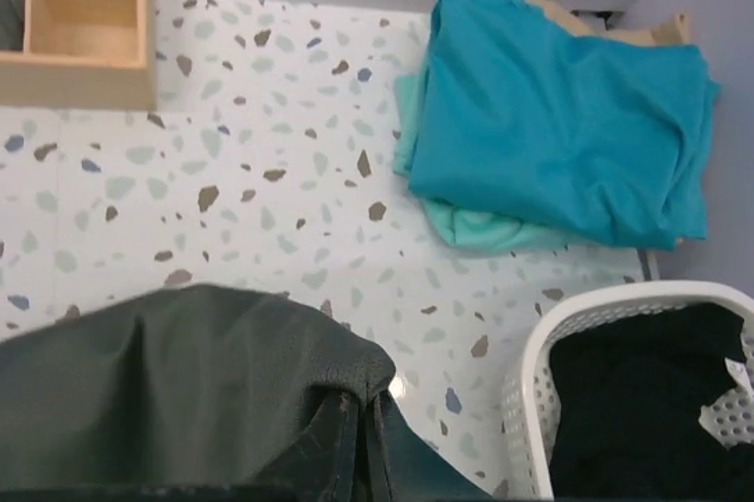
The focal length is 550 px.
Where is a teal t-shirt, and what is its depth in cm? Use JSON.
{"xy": [557, 113], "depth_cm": 44.3}
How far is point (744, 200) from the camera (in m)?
0.476
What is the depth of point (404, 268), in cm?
46.3
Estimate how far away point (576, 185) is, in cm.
43.8
